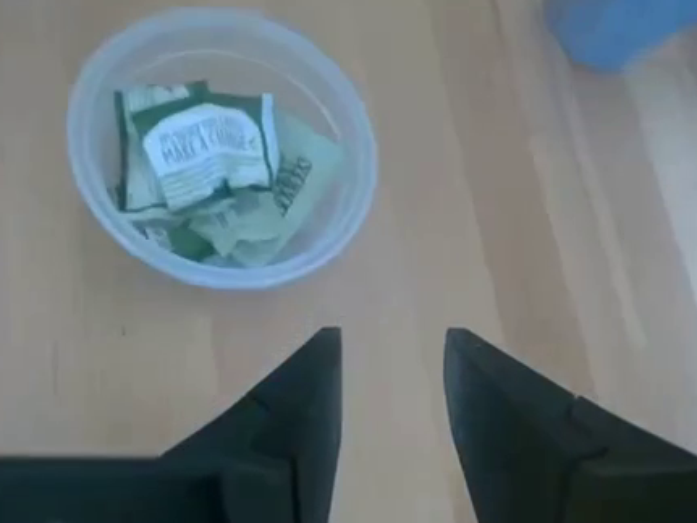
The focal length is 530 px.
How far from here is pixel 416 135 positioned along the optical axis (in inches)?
10.94

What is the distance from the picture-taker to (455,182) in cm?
27.7

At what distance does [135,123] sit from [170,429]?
111mm

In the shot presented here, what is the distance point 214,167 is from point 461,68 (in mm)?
181

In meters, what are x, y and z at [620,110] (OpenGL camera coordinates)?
(0.175, 0.097, -0.341)

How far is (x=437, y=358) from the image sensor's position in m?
0.243

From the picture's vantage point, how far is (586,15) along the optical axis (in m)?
0.314

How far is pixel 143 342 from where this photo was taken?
7.90 inches

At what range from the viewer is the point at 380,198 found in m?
0.258

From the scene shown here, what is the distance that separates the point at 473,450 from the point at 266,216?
0.126 metres

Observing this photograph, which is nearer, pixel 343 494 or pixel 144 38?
pixel 144 38

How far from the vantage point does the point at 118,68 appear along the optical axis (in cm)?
17.8

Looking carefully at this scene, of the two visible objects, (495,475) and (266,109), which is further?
(266,109)

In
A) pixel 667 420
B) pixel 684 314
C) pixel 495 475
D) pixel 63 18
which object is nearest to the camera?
pixel 495 475

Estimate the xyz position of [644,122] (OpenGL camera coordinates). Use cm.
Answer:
(19.3, 9.1, -34.7)

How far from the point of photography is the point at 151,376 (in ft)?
0.650

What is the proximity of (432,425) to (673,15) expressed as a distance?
259 millimetres

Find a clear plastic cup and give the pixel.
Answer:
[220,151]
